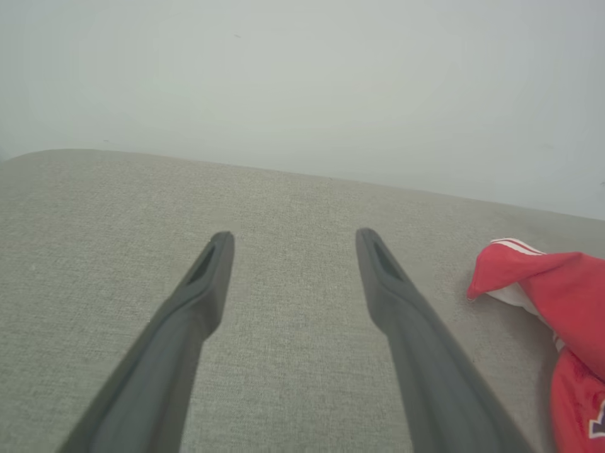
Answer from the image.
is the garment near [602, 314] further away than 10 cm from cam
yep

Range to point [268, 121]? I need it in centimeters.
60.8 cm

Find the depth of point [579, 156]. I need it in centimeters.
64.2 cm

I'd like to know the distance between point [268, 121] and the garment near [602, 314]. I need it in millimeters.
561 mm

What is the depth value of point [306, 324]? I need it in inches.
9.5 in

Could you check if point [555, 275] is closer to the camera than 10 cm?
nope

